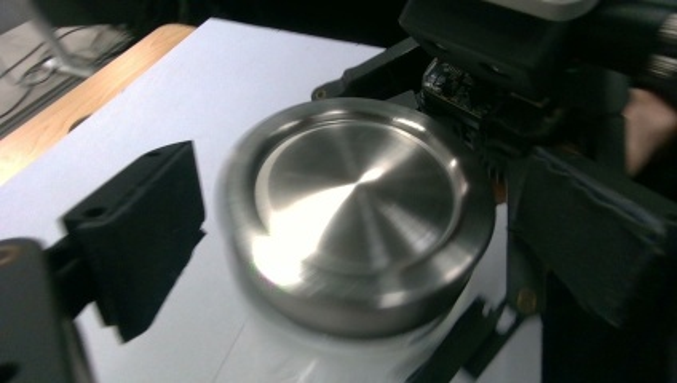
The surface at <645, 126> is how far from the surface at <526, 193> (centimetres)? Round it. Answer: 13
Find the depth of the surface at <181, 209>. (Unit: centimetres) Round it. Answer: 8
From the viewpoint of this shot, is the surface at <192, 329> under 59 cm away? Answer: yep
Say which is more distant from the camera: the surface at <645, 126> or the surface at <526, 193>. Answer: surface at <645, 126>
Which object lies further away from the lens, the surface at <588, 153> or the surface at <602, 270>? Answer: surface at <588, 153>
Distance from the surface at <181, 209> to the surface at <617, 71> (centimetres)? Round it. Answer: 11
What distance is the surface at <617, 71> from the camera at (centimetres)? Round it. Answer: 8
What is the Euclidean distance between the surface at <588, 153> and the surface at <192, 329> (centimetres)? Round it. Answer: 26
